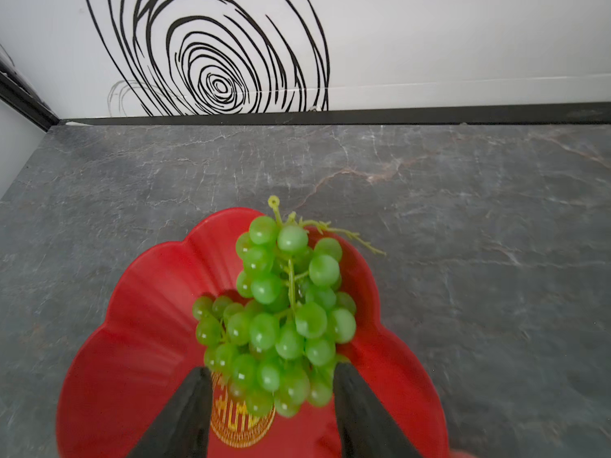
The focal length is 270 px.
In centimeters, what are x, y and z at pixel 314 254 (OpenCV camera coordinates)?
(0.4, 1.5, 17.7)

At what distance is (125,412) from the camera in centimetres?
20.3

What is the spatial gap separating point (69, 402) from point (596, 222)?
0.396 m

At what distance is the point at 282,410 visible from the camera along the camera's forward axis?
0.579 ft

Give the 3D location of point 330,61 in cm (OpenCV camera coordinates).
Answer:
(2.4, -16.6, 29.3)

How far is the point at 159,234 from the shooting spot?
0.966ft

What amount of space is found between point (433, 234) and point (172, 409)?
8.47 inches

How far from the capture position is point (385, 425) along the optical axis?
0.231 feet

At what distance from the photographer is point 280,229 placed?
16.9 centimetres

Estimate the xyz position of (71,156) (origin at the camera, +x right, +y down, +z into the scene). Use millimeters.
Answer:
(-387, -111, 403)

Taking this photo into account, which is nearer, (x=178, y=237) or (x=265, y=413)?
(x=265, y=413)

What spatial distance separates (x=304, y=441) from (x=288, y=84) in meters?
0.328

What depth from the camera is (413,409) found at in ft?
0.491

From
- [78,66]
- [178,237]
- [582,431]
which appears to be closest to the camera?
[582,431]

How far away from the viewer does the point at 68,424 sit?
182 millimetres

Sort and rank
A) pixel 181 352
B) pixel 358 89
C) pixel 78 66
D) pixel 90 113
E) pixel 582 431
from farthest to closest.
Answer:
1. pixel 90 113
2. pixel 78 66
3. pixel 358 89
4. pixel 181 352
5. pixel 582 431

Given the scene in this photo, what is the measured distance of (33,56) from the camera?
389mm

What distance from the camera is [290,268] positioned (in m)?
0.168

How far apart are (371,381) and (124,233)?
304mm

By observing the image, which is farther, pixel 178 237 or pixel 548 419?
pixel 178 237

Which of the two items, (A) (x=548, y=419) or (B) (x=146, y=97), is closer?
(A) (x=548, y=419)

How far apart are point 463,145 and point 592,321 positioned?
141mm

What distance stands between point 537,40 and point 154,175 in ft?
1.313
